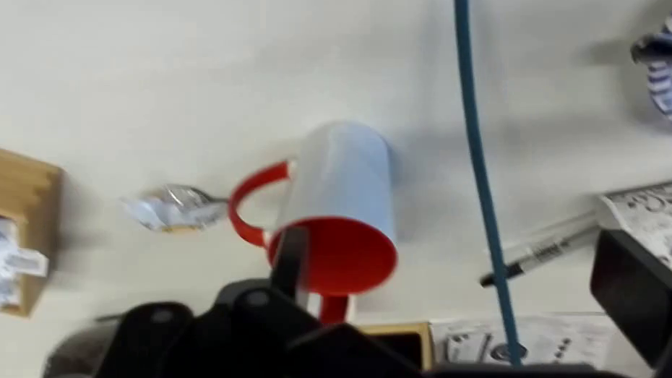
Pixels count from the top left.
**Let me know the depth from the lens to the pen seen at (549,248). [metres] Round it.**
about 0.50m

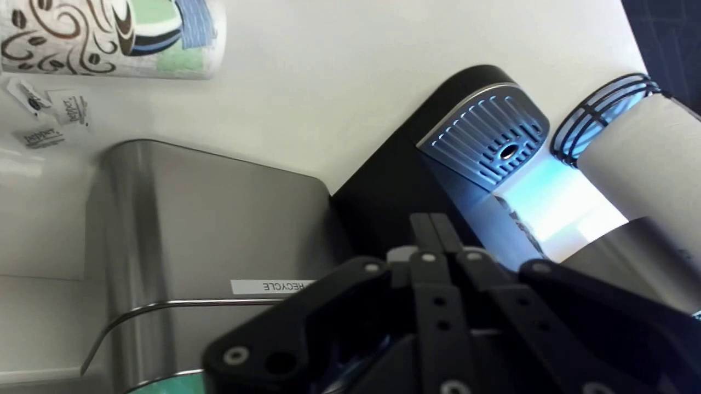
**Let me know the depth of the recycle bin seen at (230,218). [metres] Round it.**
about 0.34m

